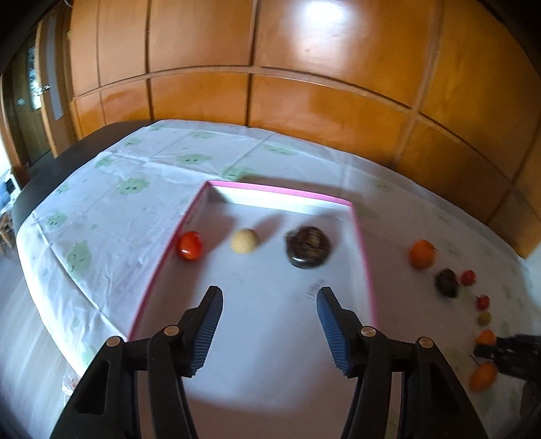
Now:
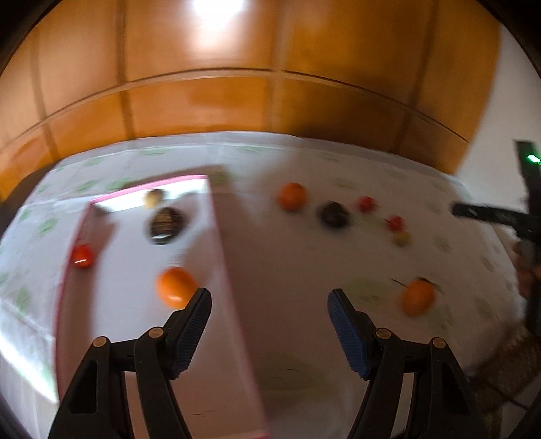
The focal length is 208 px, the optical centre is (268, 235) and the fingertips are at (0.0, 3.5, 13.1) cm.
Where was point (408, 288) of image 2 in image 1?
[479, 367]
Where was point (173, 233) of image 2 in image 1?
[317, 261]
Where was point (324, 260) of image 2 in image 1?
[435, 326]
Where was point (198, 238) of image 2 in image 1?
[340, 273]
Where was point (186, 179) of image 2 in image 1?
[332, 201]
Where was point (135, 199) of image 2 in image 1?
[265, 199]
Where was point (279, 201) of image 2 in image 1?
[407, 254]
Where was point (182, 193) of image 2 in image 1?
[319, 212]
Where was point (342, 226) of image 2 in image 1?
[452, 296]
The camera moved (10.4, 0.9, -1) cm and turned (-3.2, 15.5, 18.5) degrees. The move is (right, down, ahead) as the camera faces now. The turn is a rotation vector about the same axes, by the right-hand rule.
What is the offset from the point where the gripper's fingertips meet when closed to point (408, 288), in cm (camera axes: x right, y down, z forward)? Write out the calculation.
Same point in image 1: (479, 367)
Lens distortion: too large to triangulate
Depth ≈ 19.2 cm
Right of the camera ≈ 15.8 cm
Down from the camera ≈ 6.0 cm
From the fingertips = (right, down, depth) - fingertips = (15.8, 6.0, 19.2) - (0.0, 3.5, 13.1) = (15.8, 2.5, 6.1) cm
If I closed now, would that point be between the fingertips? no
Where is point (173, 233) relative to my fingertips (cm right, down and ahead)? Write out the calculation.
Same point in image 1: (317, 261)
Lens distortion: too large to triangulate
Depth ≈ 21.4 cm
Right of the camera ≈ -10.6 cm
Down from the camera ≈ -0.2 cm
From the fingertips = (right, down, depth) - fingertips = (-10.6, -0.2, 21.4) - (0.0, 3.5, 13.1) = (-10.6, -3.7, 8.3) cm
If I closed now, would that point be between the fingertips? no
